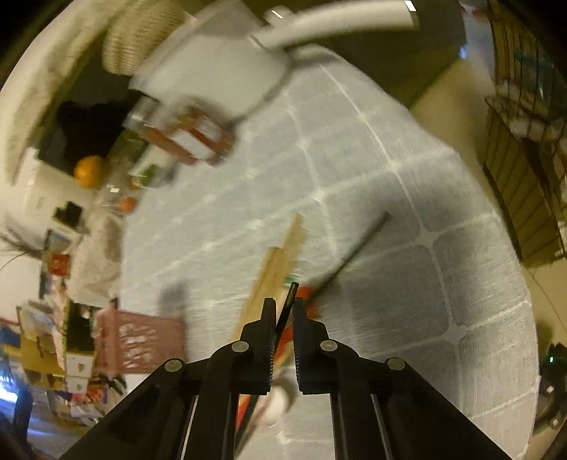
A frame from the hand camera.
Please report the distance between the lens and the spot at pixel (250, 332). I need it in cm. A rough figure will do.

9 centimetres

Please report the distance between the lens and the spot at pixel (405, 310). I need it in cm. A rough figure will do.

13 centimetres

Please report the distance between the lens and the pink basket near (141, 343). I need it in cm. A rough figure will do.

18 centimetres

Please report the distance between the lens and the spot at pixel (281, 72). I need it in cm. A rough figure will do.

25 centimetres

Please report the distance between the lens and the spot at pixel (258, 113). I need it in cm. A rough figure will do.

28 centimetres

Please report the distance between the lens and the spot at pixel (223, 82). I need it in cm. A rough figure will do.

22 centimetres

